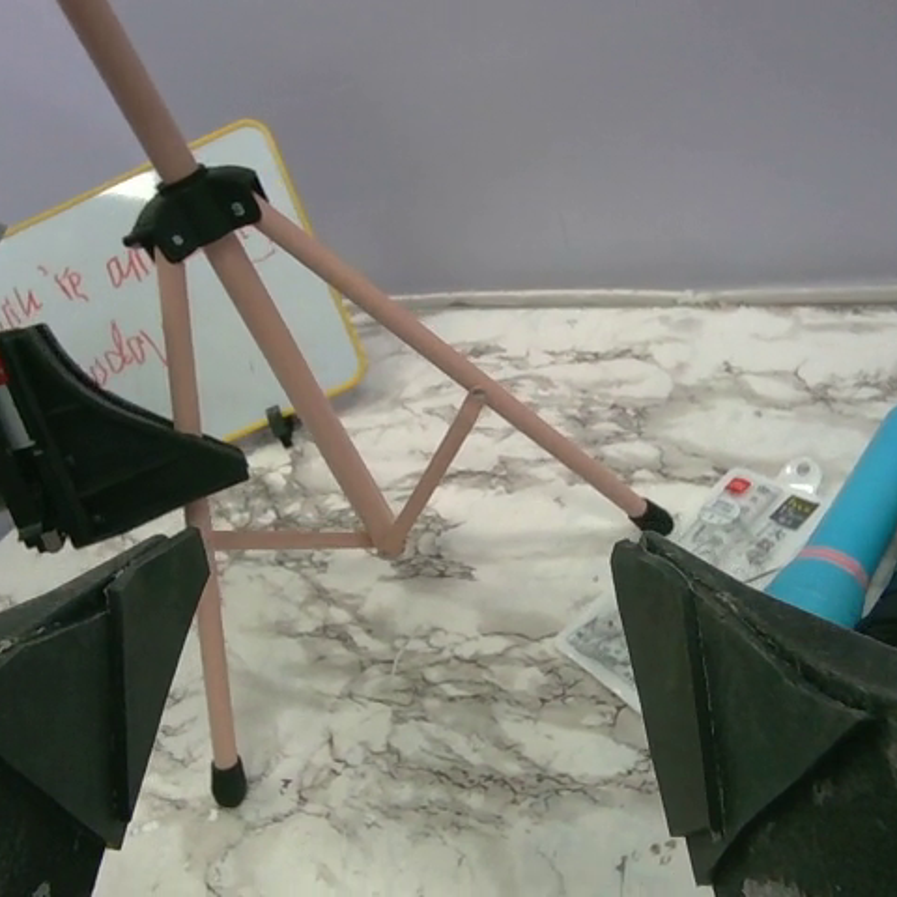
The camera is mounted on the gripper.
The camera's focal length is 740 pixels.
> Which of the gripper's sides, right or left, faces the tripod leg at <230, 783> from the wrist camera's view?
Left.
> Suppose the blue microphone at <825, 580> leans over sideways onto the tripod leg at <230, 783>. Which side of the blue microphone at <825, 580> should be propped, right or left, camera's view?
Left.
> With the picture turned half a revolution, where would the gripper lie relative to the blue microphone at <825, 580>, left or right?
Right.
